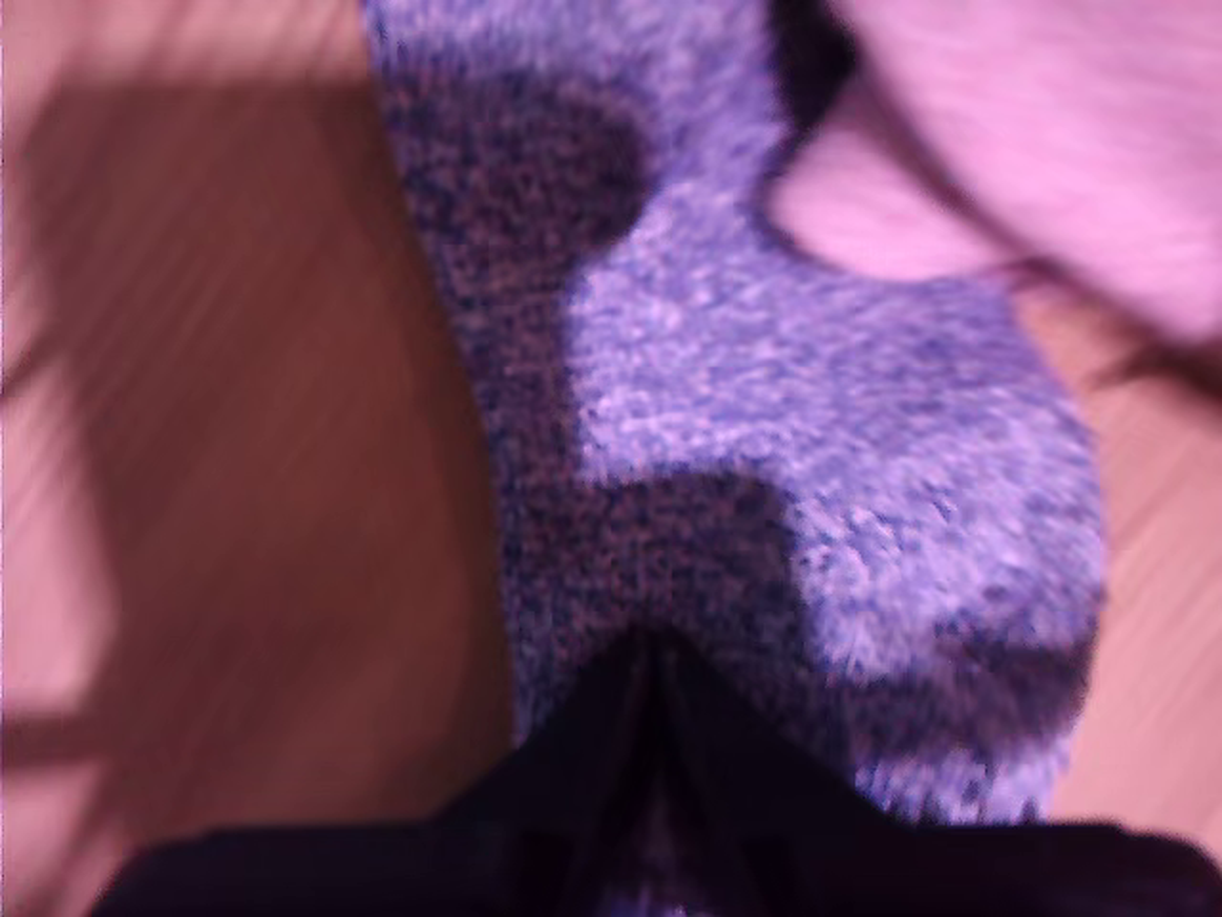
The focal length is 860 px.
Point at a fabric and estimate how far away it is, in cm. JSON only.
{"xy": [778, 457], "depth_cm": 12.9}
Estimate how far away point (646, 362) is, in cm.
12.8
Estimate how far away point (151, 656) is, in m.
0.121
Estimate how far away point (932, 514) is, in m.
0.128
